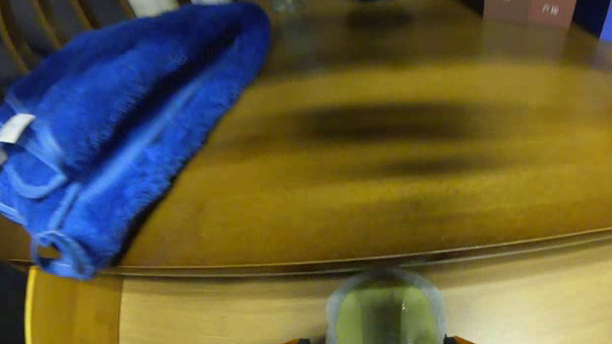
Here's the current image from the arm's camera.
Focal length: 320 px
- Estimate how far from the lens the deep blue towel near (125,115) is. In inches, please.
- 4.9 inches
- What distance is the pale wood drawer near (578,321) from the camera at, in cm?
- 12.9 centimeters
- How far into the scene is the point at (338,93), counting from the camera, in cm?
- 15.4 centimeters
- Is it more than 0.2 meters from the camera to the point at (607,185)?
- No
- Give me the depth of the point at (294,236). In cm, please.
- 10.8 centimeters
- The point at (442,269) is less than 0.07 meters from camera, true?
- No
